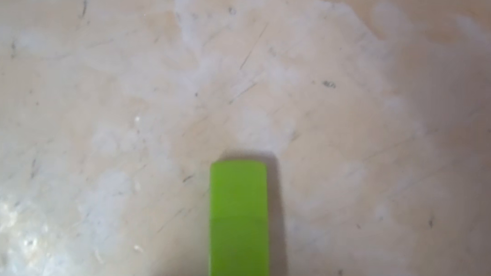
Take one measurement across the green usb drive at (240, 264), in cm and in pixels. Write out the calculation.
True span ≈ 1.8 cm
Opposite edges: (209, 264), (268, 264)
Apparent span = 268 − 209 = 59 px
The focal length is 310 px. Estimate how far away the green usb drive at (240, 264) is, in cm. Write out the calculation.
Depth = focal length × true span / apparent span = 310 × 1.8 / 59 = 9.5 cm
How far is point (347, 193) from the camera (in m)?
0.101
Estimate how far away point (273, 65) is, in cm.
10.5
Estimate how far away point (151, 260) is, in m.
0.101
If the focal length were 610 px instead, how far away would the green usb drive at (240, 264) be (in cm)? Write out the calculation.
Depth = focal length × true span / apparent span = 610 × 1.8 / 59 = 18.6 cm
